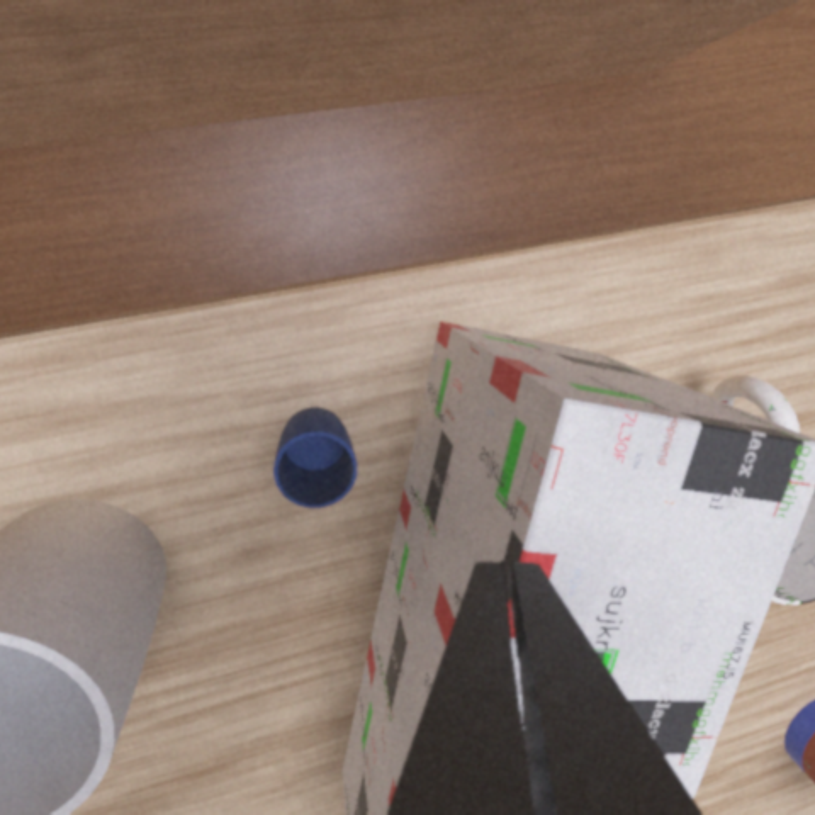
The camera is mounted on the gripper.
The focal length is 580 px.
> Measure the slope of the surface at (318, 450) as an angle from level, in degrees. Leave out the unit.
0
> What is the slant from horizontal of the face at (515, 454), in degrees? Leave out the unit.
90
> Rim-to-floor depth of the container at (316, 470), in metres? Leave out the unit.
0.03
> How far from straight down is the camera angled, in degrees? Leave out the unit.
19
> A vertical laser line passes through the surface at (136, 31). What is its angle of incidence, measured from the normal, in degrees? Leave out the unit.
90
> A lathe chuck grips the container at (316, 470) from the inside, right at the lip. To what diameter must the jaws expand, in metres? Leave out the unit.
0.03
